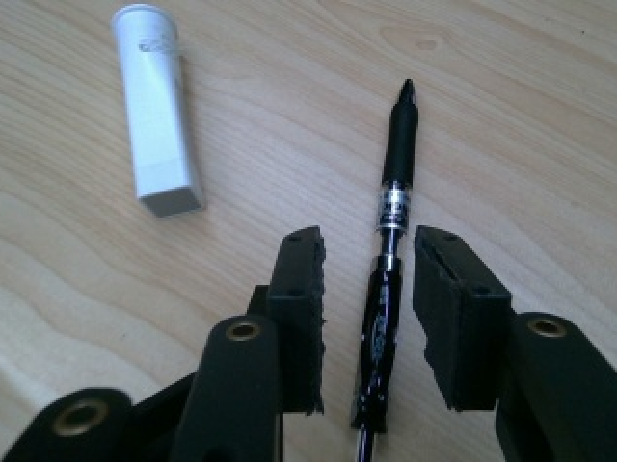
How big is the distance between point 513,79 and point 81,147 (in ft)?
0.625

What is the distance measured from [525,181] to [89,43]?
0.680 ft

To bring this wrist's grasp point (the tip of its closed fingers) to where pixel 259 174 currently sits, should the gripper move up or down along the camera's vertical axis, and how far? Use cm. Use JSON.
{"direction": "up", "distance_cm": 2.9}

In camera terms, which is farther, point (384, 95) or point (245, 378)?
point (384, 95)

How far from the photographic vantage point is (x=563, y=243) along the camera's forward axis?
0.151 m

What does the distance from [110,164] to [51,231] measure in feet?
0.113

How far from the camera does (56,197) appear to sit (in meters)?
0.171

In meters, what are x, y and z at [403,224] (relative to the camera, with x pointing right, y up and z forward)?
(0.036, 0.003, 0.154)

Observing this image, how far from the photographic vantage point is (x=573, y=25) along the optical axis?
0.195 meters

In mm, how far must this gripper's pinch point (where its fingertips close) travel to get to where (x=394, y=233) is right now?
43

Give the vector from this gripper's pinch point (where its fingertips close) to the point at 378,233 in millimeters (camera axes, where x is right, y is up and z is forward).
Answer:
(11, 5, 45)

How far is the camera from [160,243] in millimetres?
161

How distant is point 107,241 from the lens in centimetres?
16.2

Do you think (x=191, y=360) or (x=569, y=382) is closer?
(x=569, y=382)

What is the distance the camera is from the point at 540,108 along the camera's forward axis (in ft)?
0.580

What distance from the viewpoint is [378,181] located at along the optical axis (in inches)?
6.55

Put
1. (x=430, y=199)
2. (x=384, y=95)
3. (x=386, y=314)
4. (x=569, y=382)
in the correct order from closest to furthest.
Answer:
(x=569, y=382)
(x=386, y=314)
(x=430, y=199)
(x=384, y=95)

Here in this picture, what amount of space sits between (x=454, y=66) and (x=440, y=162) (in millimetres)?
54

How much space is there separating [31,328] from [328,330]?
0.103 metres

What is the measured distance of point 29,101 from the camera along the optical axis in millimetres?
192

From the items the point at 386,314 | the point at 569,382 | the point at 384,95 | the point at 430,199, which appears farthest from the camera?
the point at 384,95

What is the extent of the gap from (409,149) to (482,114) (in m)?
0.042

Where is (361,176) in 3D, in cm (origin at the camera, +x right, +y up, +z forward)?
(2.2, 2.2, 16.8)

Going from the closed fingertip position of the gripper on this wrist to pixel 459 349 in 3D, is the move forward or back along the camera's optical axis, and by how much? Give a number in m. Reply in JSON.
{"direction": "back", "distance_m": 0.040}

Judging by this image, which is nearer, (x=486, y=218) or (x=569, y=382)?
(x=569, y=382)

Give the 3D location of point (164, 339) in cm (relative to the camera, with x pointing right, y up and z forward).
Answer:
(-4.9, -3.7, 14.6)

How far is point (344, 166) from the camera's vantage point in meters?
0.170
